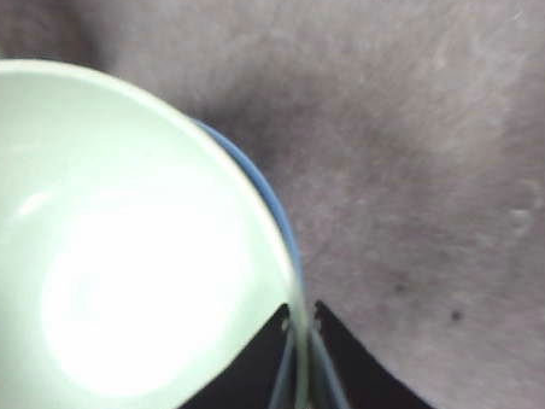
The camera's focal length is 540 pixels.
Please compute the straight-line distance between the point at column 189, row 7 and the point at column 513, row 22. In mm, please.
~144 mm
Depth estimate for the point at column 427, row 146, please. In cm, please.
~22.6 cm
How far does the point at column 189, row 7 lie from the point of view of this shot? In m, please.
~0.259 m
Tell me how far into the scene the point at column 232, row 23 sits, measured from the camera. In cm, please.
~25.3 cm
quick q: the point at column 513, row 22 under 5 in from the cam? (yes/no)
No
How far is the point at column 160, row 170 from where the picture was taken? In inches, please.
~6.4 in
